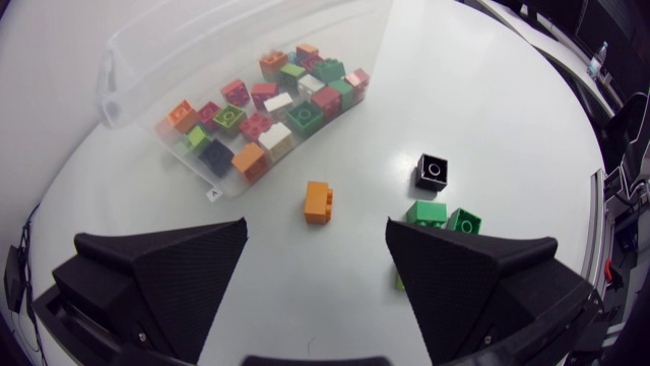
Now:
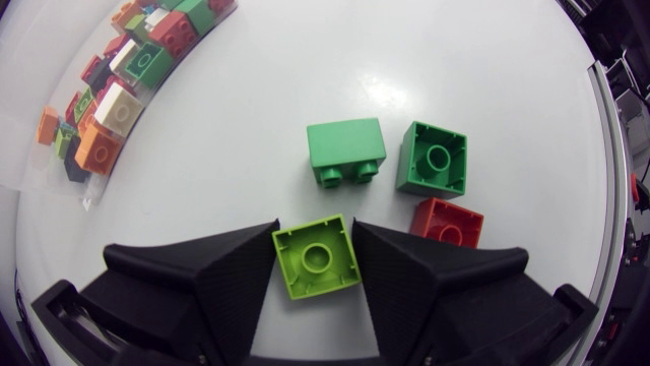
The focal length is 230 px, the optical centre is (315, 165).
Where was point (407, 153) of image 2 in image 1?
[454, 221]
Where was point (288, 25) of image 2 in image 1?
[399, 128]
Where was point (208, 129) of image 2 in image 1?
[348, 181]
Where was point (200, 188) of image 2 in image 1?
[339, 215]
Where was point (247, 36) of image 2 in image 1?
[373, 125]
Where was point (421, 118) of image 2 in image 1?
[462, 205]
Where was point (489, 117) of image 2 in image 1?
[498, 210]
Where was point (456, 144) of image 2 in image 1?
[477, 222]
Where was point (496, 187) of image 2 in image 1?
hidden
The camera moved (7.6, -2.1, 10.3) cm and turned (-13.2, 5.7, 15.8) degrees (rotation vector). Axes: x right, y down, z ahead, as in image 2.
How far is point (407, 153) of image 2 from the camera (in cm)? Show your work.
Match in image 1: (454, 221)
Lens distortion: too large to triangulate
Depth by eye ≈ 10.6 cm
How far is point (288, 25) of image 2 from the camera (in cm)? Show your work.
Match in image 1: (399, 128)
Lens distortion: too large to triangulate
Depth by eye ≈ 15.8 cm
